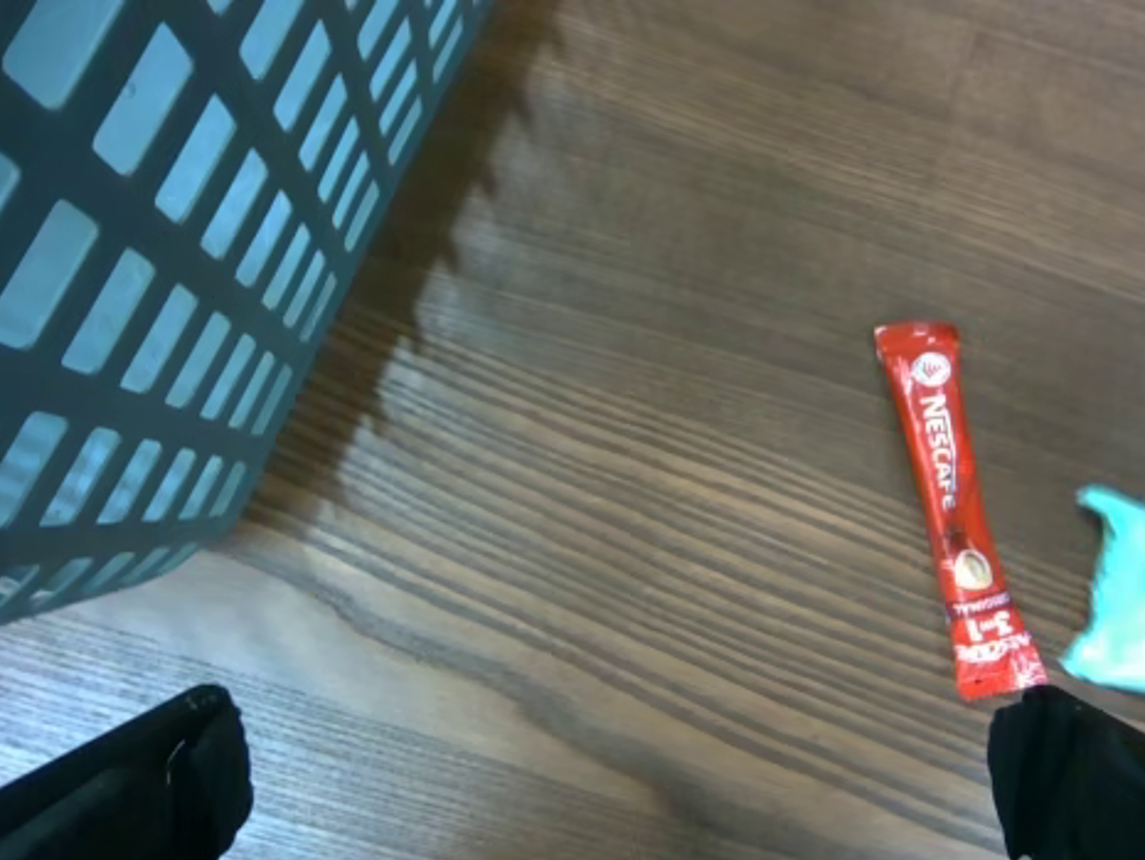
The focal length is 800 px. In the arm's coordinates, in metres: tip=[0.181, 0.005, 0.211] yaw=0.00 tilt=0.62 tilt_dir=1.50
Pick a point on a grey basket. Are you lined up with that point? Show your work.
Grey basket: pixel (92, 296)
Going straight down, the gripper lands at: (601, 619)
Offset right in the picture ~ -0.105 m
Offset up in the picture ~ 0.071 m
Picture right, in the arm's axes = (cos(yaw), sin(yaw)) = (cos(0.00), sin(0.00)) = (1.000, 0.000)
Picture up, in the arm's axes = (-sin(yaw), cos(yaw)) = (0.000, 1.000)
Move = offset right * picture right + offset up * picture up = -0.105 * (1.000, 0.000) + 0.071 * (0.000, 1.000) = (-0.105, 0.071) m
Target = tip + move = (0.181, 0.005) + (-0.105, 0.071) = (0.076, 0.076) m
Length of the move = sqrt((-0.105)**2 + 0.071**2) = 0.127 m
Lined up (within 0.02 m)? 0.127 >= 0.02, so no
